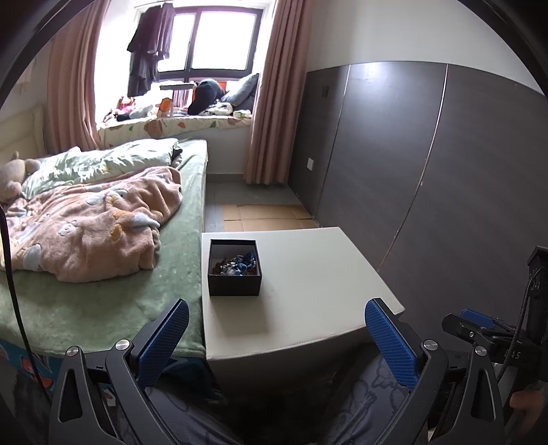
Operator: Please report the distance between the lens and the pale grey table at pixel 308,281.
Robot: about 47.0 cm
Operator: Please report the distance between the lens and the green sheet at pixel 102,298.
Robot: about 31.9 cm
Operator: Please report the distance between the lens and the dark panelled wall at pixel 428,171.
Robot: about 62.6 cm
